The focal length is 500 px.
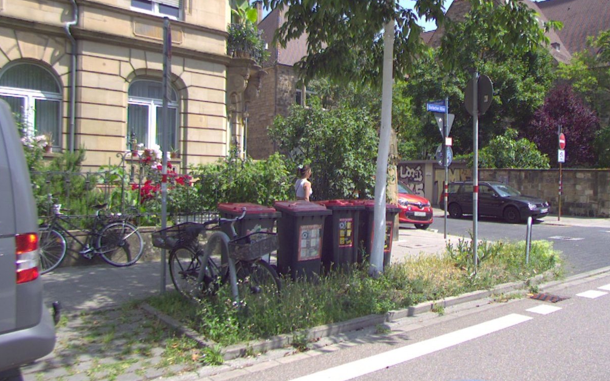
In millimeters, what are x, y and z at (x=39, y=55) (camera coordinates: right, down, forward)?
(-6382, -3135, 12338)

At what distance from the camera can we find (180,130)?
14.5 meters

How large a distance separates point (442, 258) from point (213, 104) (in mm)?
9027

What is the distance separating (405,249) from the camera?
9831 millimetres

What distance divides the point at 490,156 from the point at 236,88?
44.8ft

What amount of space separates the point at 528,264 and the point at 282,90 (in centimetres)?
3088

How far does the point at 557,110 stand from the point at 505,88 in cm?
296

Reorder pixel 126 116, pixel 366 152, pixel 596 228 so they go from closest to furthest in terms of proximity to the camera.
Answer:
pixel 366 152 < pixel 126 116 < pixel 596 228

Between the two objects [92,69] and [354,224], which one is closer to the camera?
[354,224]

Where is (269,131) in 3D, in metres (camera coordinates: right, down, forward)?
(-0.77, -1.22, 10.82)

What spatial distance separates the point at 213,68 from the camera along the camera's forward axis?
14.9 meters

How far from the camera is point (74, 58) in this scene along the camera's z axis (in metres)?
12.7

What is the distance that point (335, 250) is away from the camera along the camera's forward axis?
682 cm

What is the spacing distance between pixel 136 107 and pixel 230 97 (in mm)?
2770

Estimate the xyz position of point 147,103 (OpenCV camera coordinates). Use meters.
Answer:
(-4.34, -2.33, 14.10)

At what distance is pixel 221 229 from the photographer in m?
5.18

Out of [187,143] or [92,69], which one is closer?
[92,69]

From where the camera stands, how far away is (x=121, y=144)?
1343 cm

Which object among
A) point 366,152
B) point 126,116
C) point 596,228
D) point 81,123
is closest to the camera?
point 366,152

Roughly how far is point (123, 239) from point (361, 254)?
354cm

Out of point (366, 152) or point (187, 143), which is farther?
point (187, 143)

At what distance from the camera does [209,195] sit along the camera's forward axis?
32.0 feet

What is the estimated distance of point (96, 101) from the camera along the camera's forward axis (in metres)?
13.0
